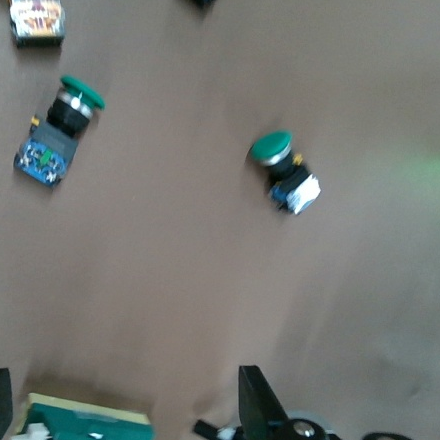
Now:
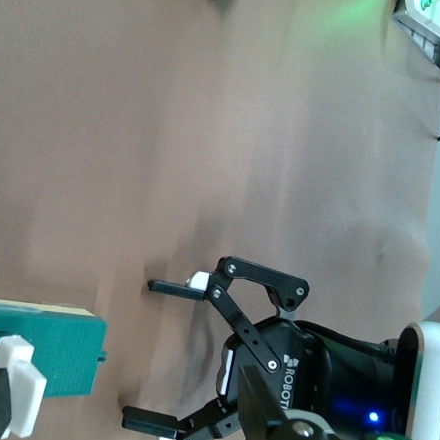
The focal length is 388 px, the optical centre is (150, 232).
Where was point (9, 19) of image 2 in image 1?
[129, 248]
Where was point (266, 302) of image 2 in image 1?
hidden
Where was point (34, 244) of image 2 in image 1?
[121, 374]
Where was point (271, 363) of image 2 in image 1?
out of view
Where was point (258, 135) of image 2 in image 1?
[299, 300]
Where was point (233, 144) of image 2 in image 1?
[275, 308]
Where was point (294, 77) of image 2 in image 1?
[342, 253]
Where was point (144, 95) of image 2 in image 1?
[209, 282]
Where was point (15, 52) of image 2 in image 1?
[129, 266]
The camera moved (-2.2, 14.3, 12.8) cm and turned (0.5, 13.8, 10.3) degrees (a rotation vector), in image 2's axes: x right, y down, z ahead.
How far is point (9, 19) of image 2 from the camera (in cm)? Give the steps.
Same point in image 1: (129, 248)
Lens distortion: small
Without the rotation = (129, 248) rotated by (-0.5, -13.8, -10.3) degrees = (36, 264)
Parallax in y = 264 - 19 = 245 px
Pixels from centre = 264 - 232 = 32 px
Depth = (focal length * move down - pixels from centre * move ahead) / parallax = (388 * 14.3 - 32 * 12.8) / 245 = (5548.4 - 409.6) / 245 = 5138.8 / 245 = 21.0 cm
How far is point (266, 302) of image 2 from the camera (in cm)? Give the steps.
Same point in image 1: hidden, so can't triangulate
Depth by eye ≈ 36.1 cm
